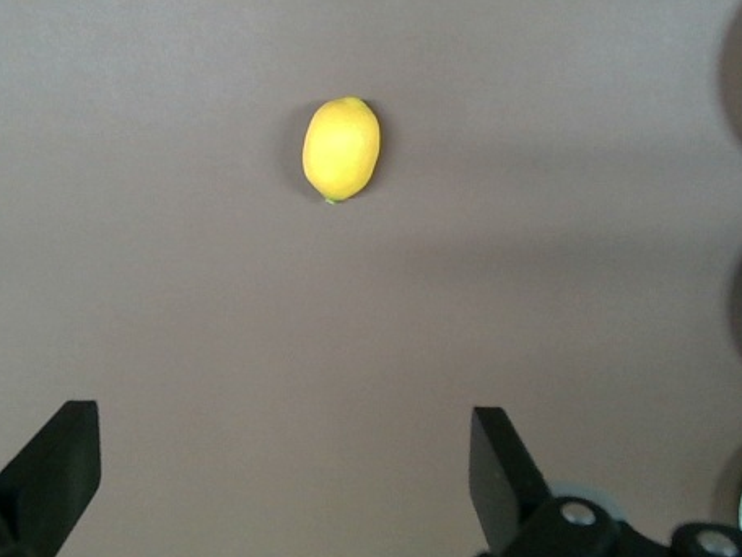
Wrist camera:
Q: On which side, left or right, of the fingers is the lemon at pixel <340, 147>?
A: right
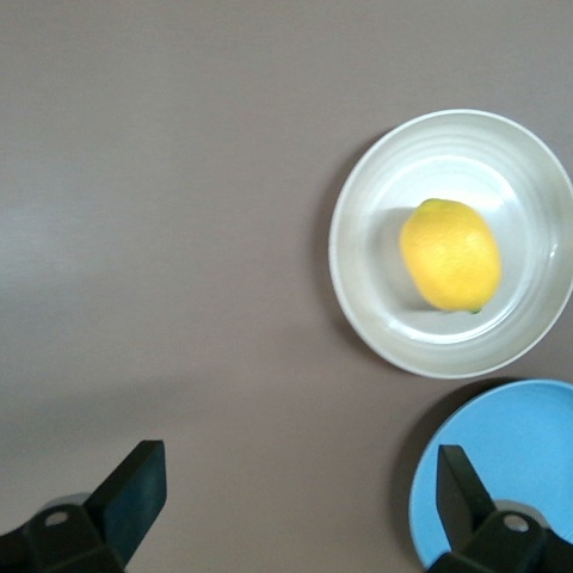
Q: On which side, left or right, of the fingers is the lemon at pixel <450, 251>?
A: right
